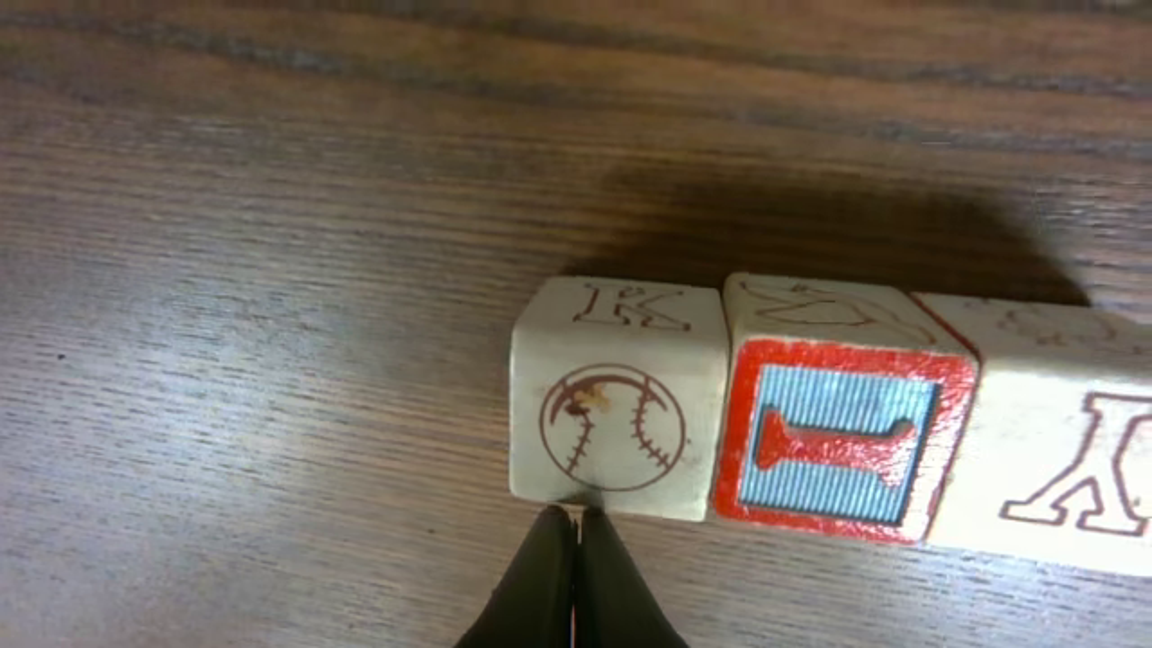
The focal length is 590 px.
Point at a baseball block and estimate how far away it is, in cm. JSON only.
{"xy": [612, 429], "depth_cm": 8.4}
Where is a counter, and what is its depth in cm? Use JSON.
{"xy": [272, 270], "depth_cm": 12.0}
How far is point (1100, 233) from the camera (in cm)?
9.1
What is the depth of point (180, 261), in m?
0.123
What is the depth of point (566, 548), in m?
0.079
